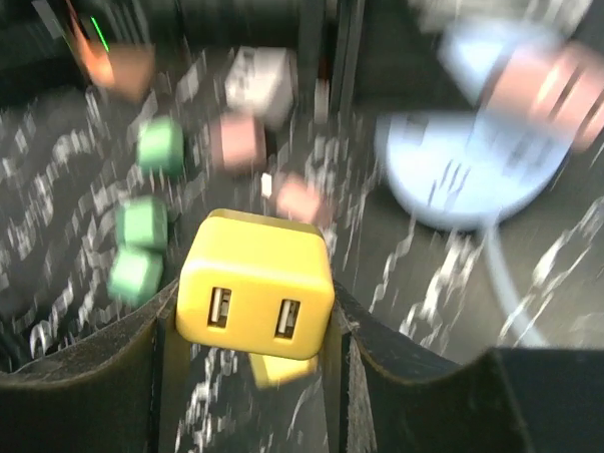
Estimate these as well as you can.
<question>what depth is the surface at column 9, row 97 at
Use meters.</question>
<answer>Approx. 0.196 m.</answer>
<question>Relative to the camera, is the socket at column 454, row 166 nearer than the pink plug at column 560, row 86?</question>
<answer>No.</answer>
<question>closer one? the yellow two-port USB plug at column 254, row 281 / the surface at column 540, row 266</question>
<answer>The yellow two-port USB plug at column 254, row 281.</answer>
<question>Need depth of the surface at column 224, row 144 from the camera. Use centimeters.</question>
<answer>Approx. 39.4 cm.</answer>
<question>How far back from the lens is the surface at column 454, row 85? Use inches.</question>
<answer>Approx. 9.1 in.</answer>
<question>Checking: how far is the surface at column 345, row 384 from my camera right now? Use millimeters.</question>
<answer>Approx. 94 mm.</answer>
